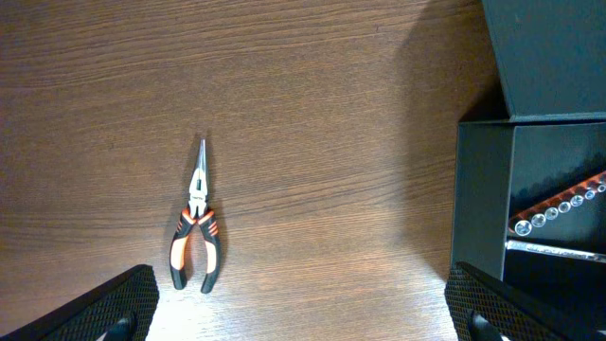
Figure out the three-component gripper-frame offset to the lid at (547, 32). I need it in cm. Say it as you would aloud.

right: twenty centimetres; up: six centimetres; forward: twenty centimetres

